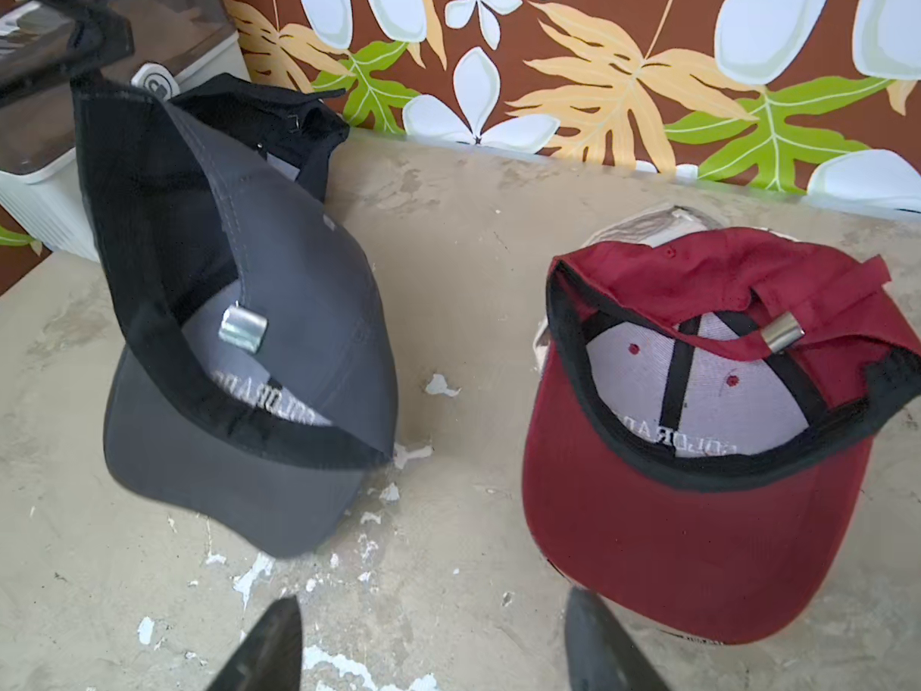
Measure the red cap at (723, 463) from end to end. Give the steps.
Physical size ≈ 23.7 cm
Edges: (700, 637), (755, 229)
Size in the image = √((755 − 700)² + (637 − 229)²) = 412 px
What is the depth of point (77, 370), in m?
0.526
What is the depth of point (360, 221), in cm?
60.8
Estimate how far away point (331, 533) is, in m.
0.365
